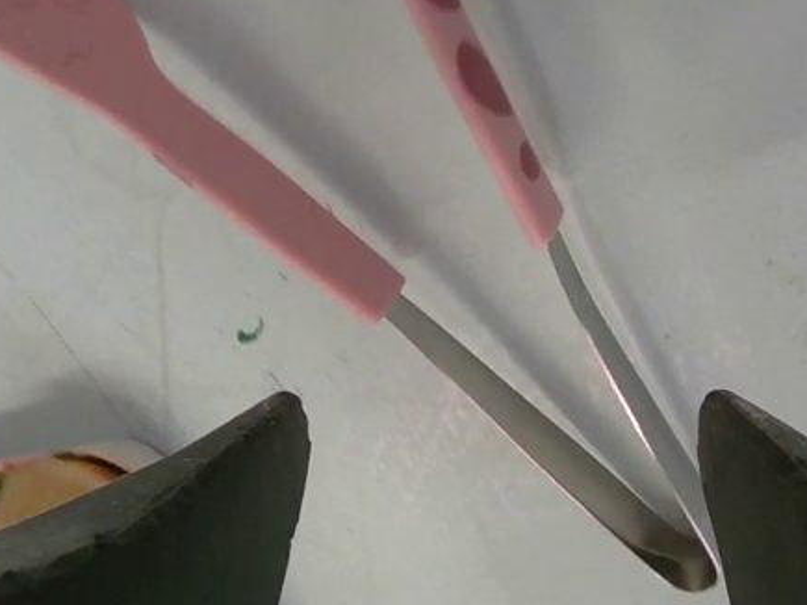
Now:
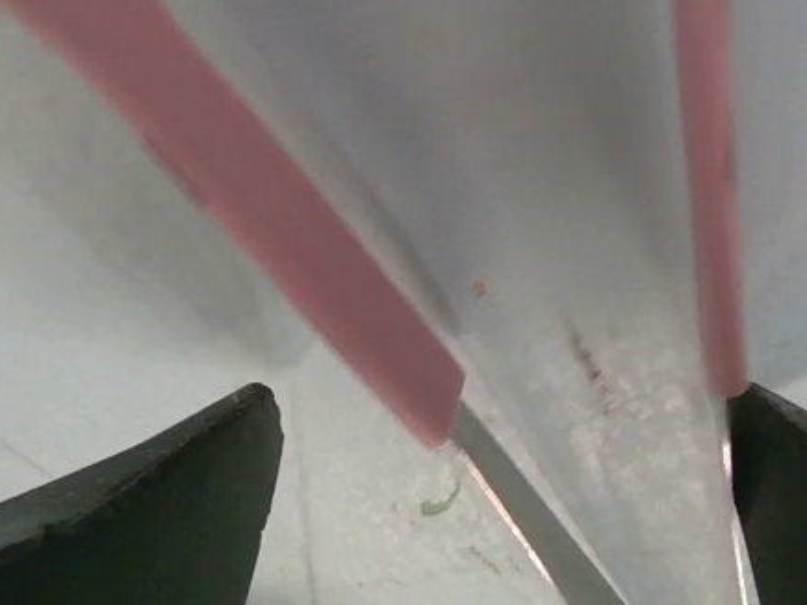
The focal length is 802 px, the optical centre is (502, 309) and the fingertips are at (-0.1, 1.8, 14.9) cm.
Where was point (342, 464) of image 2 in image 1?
[191, 293]
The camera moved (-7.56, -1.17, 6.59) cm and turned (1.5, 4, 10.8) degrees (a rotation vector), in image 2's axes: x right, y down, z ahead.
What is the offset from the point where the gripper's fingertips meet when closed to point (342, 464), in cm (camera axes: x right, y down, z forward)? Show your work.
Same point in image 1: (191, 293)
Lens distortion: small
With the camera's turn undone = (191, 293) rotated by (-1.5, -4, -10.8) degrees = (129, 379)
Parallax in x = 129 - 342 = -213 px
Pixels from centre = 129 - 502 = -373 px
Depth = (focal length * move right - pixels from centre * move ahead) / parallax = (802 * (-7.56) - (-373) * 6.59) / (-213) = (-6063.12 - (-2458.07)) / (-213) = -3605.05 / (-213) = 16.9 cm
Right of the camera = (x - centre x) * depth / focal length = (342 - 502) * 16.9 / 802 = -3.4 cm
Down from the camera = (y - centre y) * depth / focal length = (464 - 309) * 16.9 / 802 = 3.3 cm
From the fingertips = (right, down, depth) - fingertips = (-3.4, 3.3, 16.9) - (-0.1, 1.8, 14.9) = (-3.3, 1.5, 2.0) cm
Between the fingers? no
